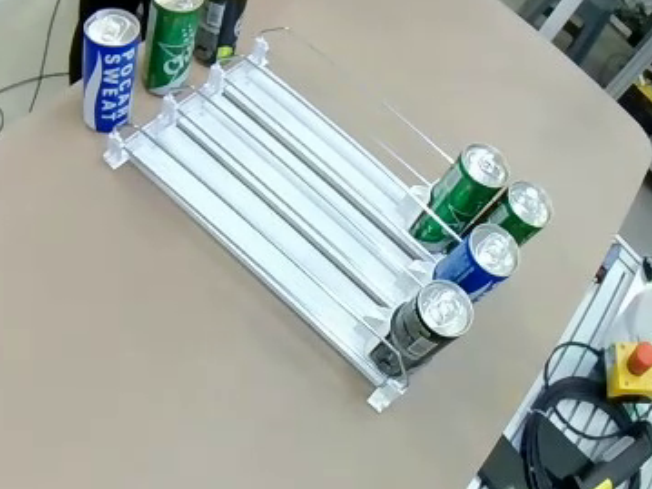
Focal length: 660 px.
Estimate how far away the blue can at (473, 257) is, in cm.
56.4
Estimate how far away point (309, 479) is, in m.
0.587
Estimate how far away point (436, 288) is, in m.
0.540
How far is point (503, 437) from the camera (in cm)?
79.9
